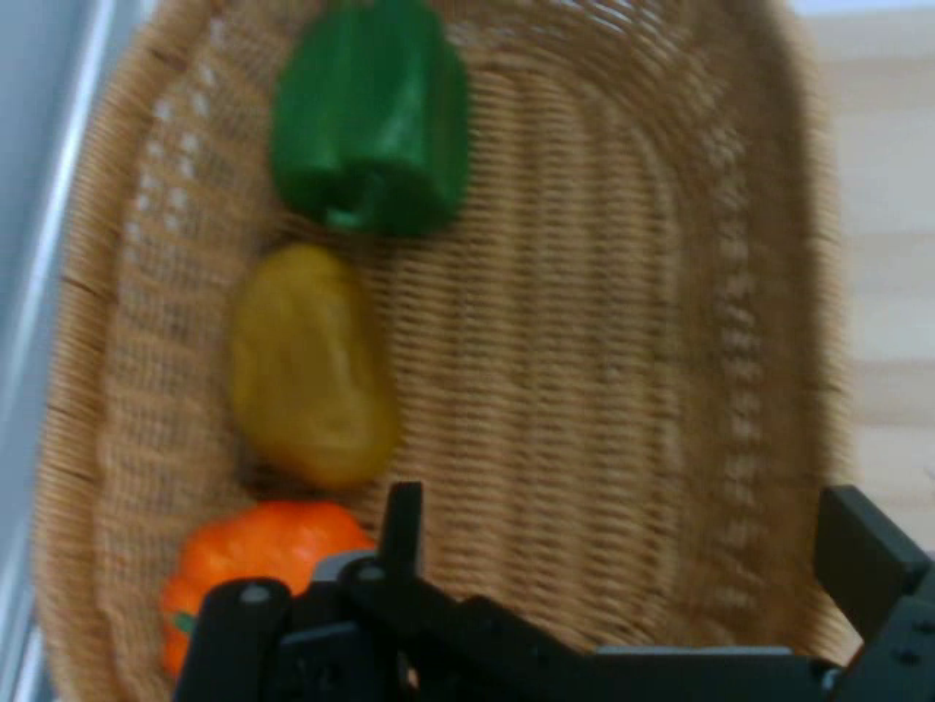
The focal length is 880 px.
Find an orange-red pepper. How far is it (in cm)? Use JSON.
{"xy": [256, 565], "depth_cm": 30.9}
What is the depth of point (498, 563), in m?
0.336
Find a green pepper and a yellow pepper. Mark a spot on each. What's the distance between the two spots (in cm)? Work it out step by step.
Green pepper: pixel (374, 125), depth ≈ 31.4 cm
Yellow pepper: pixel (310, 366), depth ≈ 31.5 cm
Offset in the image plane ≈ 8.9 cm
Depth offset = 31.5 - 31.4 = 0.1 cm
Total distance = √(offset in the image plane² + depth offset²) = √(8.9² + 0.1²) = 8.9 cm
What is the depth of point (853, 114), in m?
0.347
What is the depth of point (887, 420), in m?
0.319
